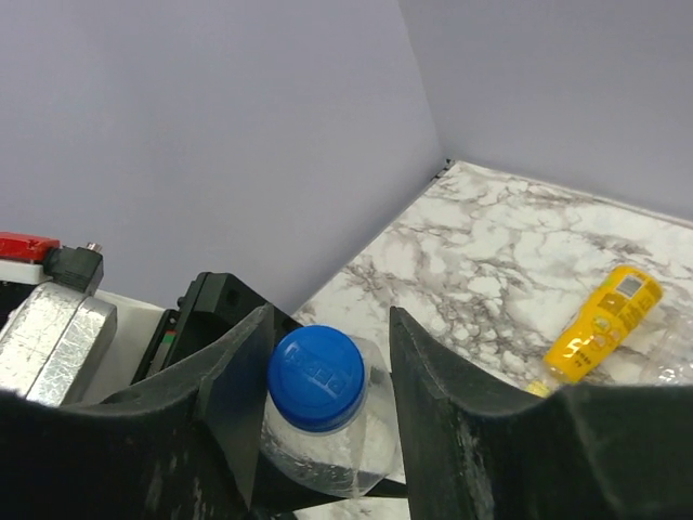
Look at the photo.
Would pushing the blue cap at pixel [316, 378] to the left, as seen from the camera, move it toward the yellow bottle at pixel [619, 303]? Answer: no
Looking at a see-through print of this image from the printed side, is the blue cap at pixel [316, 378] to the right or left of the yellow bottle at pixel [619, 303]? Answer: left
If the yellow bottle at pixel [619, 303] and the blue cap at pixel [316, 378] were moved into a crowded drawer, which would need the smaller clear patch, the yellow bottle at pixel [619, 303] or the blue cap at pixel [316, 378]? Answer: the blue cap
